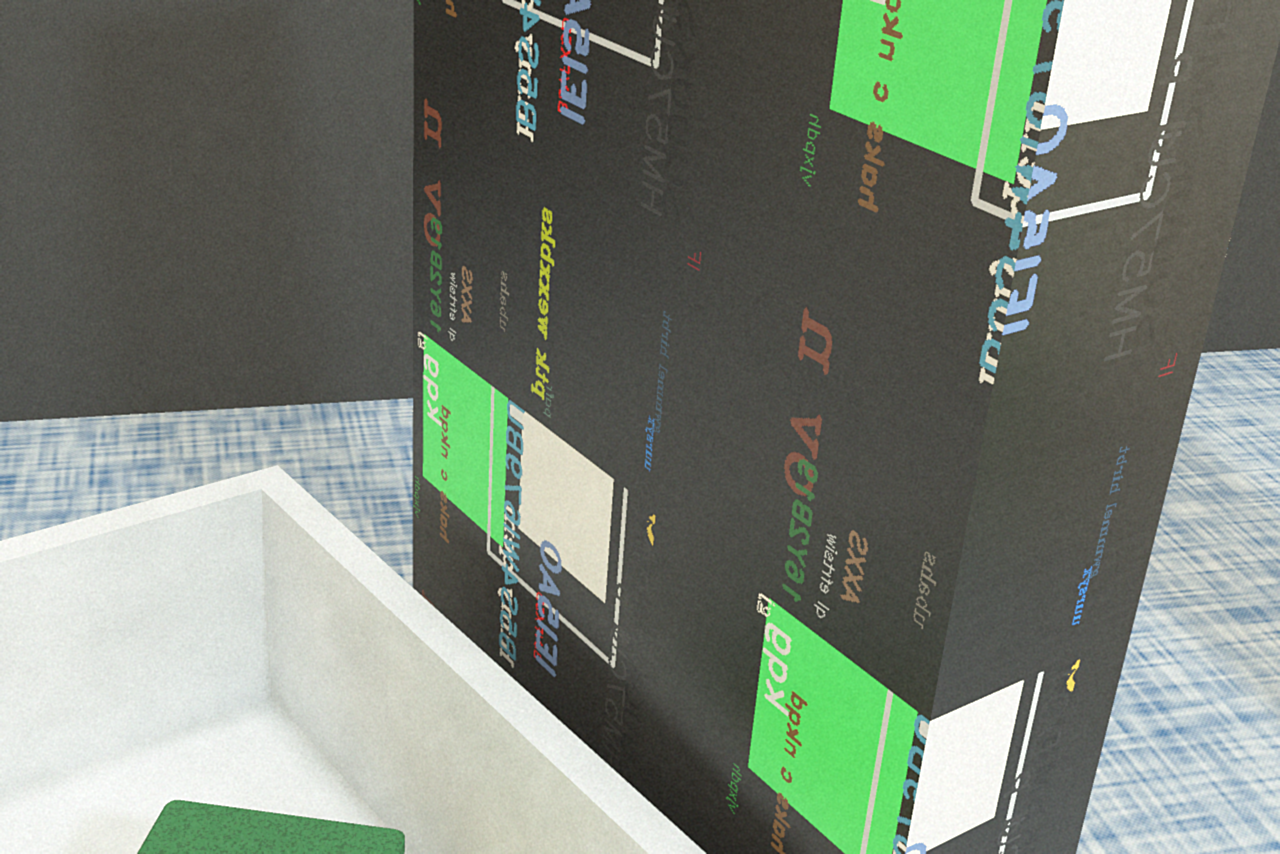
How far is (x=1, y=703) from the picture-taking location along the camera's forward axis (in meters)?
0.427

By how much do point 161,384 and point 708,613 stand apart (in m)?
0.376

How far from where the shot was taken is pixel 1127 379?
0.272m

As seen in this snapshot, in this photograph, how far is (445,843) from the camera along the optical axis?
1.345 ft

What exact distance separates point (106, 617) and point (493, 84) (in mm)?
189

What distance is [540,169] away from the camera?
1.133ft

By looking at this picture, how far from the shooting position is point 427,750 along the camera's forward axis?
0.405 metres

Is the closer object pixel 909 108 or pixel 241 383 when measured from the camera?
pixel 909 108

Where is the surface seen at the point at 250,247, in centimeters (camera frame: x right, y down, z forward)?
(-15.1, -7.0, 62.4)

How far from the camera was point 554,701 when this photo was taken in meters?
0.395

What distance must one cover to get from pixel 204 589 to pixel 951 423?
10.39 inches

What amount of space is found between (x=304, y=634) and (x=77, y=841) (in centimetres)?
7.9

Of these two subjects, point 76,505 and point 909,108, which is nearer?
point 909,108

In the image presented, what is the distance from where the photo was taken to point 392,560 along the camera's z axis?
1.842ft

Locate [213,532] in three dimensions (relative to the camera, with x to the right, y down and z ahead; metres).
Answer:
(-0.119, 0.029, 0.447)

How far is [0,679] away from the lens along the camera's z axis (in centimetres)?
42.4

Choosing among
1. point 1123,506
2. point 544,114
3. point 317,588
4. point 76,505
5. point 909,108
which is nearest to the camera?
point 909,108

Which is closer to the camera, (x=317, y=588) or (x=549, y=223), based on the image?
(x=549, y=223)

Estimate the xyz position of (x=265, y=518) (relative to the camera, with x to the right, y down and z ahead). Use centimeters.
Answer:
(-10.6, 2.6, 45.4)

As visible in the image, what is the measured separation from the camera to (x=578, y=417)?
13.99 inches

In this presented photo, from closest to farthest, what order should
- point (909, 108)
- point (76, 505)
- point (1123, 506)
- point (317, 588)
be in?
1. point (909, 108)
2. point (1123, 506)
3. point (317, 588)
4. point (76, 505)

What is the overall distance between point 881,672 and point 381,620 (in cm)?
16.3

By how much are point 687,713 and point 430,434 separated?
0.376 feet
